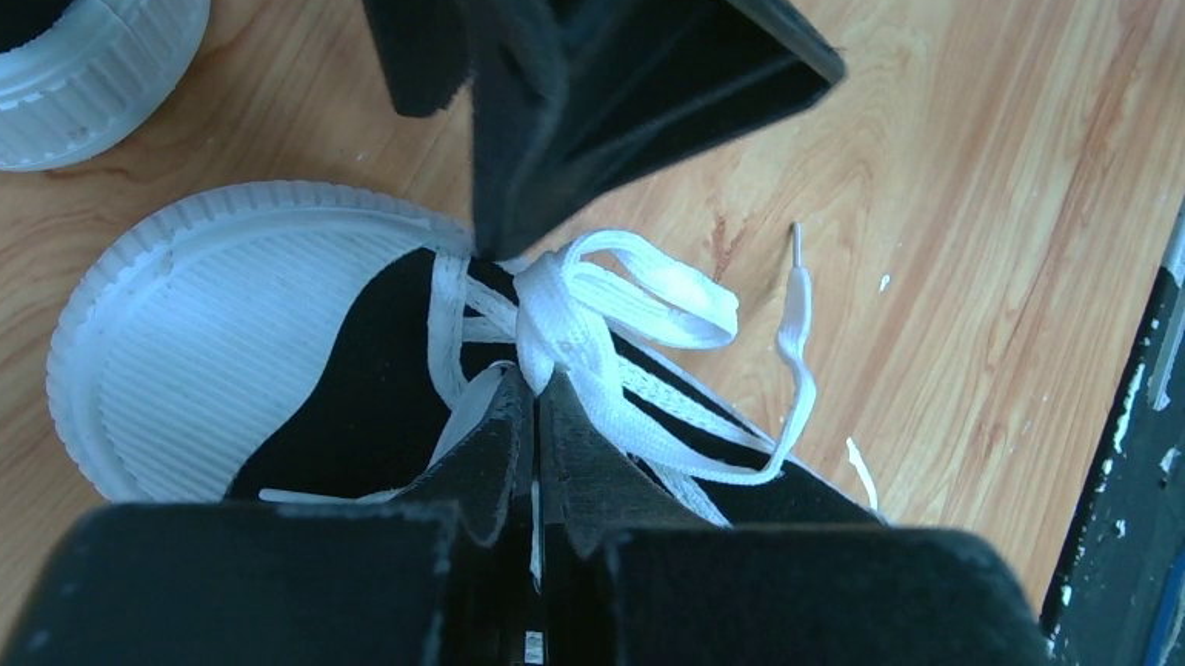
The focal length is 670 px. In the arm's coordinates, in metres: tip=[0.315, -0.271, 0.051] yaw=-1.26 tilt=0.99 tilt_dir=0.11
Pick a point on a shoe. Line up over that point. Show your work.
Shoe: at (45, 19)
Spot straight below the gripper: (492, 374)
Error right in the picture ≈ -0.095 m
Error up in the picture ≈ 0.062 m
Picture right, in the arm's axes = (cos(yaw), sin(yaw)) = (cos(-1.26), sin(-1.26)) = (0.306, -0.952)
Picture up, in the arm's axes = (-sin(yaw), cos(yaw)) = (0.952, 0.306)
Move = error right × picture right + error up × picture up = -0.095 × (0.306, -0.952) + 0.062 × (0.952, 0.306) = (0.030, 0.109) m
Goal = tip + move = (0.315, -0.271) + (0.030, 0.109) = (0.345, -0.162) m
Length of the move = √(0.030² + 0.109²) = 0.113 m
Lined up before the move (within 0.02 m)? 0.113 ≥ 0.02, so no
